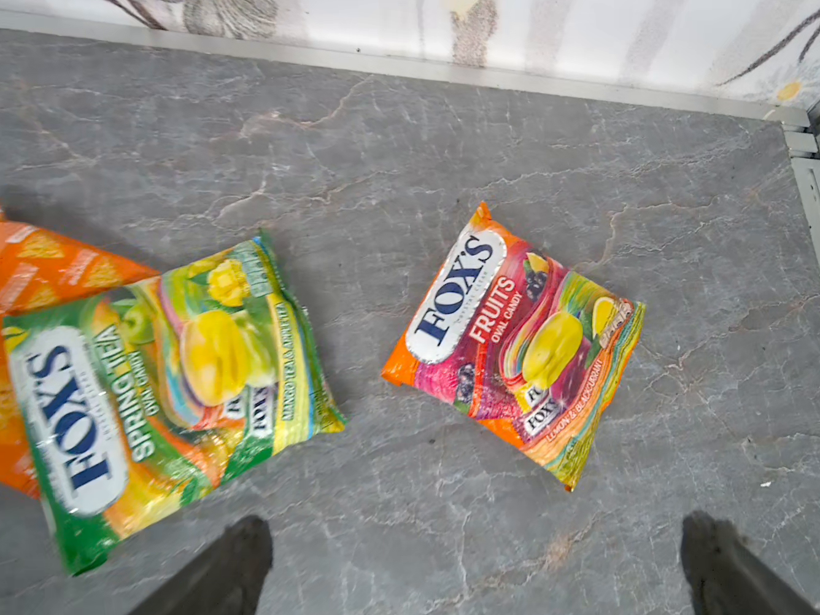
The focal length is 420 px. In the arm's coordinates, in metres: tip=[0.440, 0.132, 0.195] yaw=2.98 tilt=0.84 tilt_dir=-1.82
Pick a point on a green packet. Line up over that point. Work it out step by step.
Green packet: at (167, 377)
Where the gripper would land: (437, 499)
Offset right in the image ≈ -0.155 m
Offset up in the image ≈ 0.061 m
Image right, in the arm's axes = (cos(yaw), sin(yaw)) = (cos(2.98), sin(2.98)) = (-0.987, 0.161)
Image up, in the arm's axes = (-sin(yaw), cos(yaw)) = (-0.161, -0.987)
Move = offset right × image right + offset up × image up = -0.155 × (-0.987, 0.161) + 0.061 × (-0.161, -0.987) = (0.143, -0.085) m
Target = tip + move = (0.440, 0.132) + (0.143, -0.085) = (0.583, 0.047) m
Distance to move = √(0.143² + (-0.085)²) = 0.166 m
Lined up already (within 0.02 m)? 0.166 ≥ 0.02, so no
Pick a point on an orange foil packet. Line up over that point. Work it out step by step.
Orange foil packet: at (4, 267)
Where the gripper would land: (437, 499)
Offset right in the image ≈ -0.259 m
Offset up in the image ≈ 0.119 m
Image right, in the arm's axes = (cos(yaw), sin(yaw)) = (cos(2.98), sin(2.98)) = (-0.987, 0.161)
Image up, in the arm's axes = (-sin(yaw), cos(yaw)) = (-0.161, -0.987)
Move = offset right × image right + offset up × image up = -0.259 × (-0.987, 0.161) + 0.119 × (-0.161, -0.987) = (0.236, -0.159) m
Target = tip + move = (0.440, 0.132) + (0.236, -0.159) = (0.676, -0.027) m
Distance to move = √(0.236² + (-0.159)²) = 0.285 m
Lined up already (within 0.02 m)? 0.285 ≥ 0.02, so no
